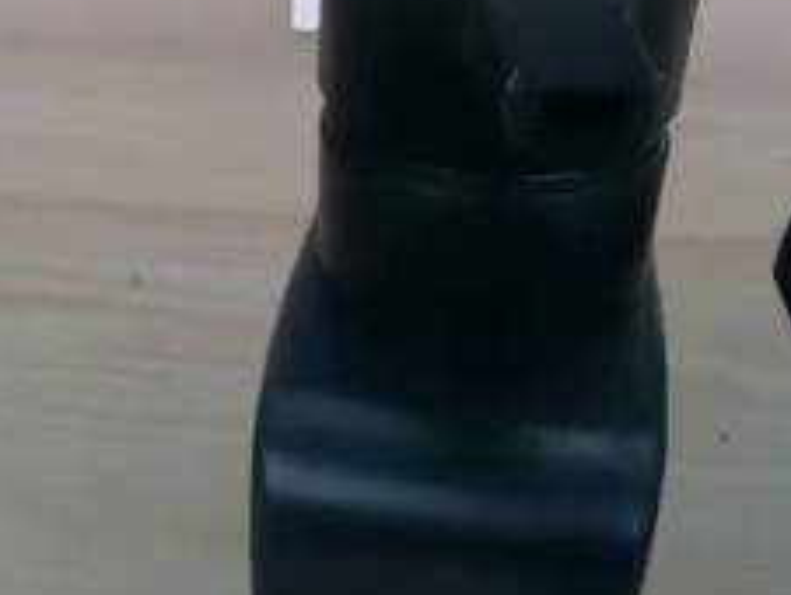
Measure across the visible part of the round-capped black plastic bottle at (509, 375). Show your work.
Real span ≈ 3.5 cm
Opposite edges: (266, 355), (667, 389)
Apparent span = √((667 - 266)² + (389 - 355)²) = 402 px
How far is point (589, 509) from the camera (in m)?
0.093
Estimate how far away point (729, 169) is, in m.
0.322
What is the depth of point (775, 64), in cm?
37.4
